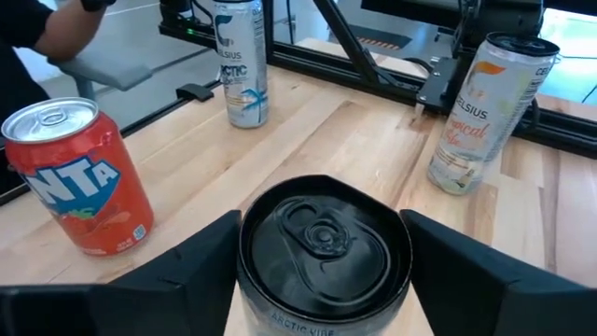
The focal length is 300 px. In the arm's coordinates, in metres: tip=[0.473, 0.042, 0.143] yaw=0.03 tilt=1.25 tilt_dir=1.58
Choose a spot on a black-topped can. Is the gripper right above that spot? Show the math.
Black-topped can: at (321, 245)
Spot straight below the gripper: (326, 220)
Offset right in the image ≈ -0.003 m
Offset up in the image ≈ -0.015 m
Image right, in the arm's axes = (cos(yaw), sin(yaw)) = (cos(0.03), sin(0.03)) = (1.000, 0.030)
Image up, in the arm's axes = (-sin(yaw), cos(yaw)) = (-0.030, 1.000)
Move = offset right × image right + offset up × image up = -0.003 × (1.000, 0.030) + (-0.015) × (-0.030, 1.000) = (-0.003, -0.015) m
Goal = tip + move = (0.473, 0.042) + (-0.003, -0.015) = (0.470, 0.027) m
Length of the move = √((-0.003)² + (-0.015)²) = 0.015 m
Lined up (within 0.02 m)? 0.015 < 0.02, so yes
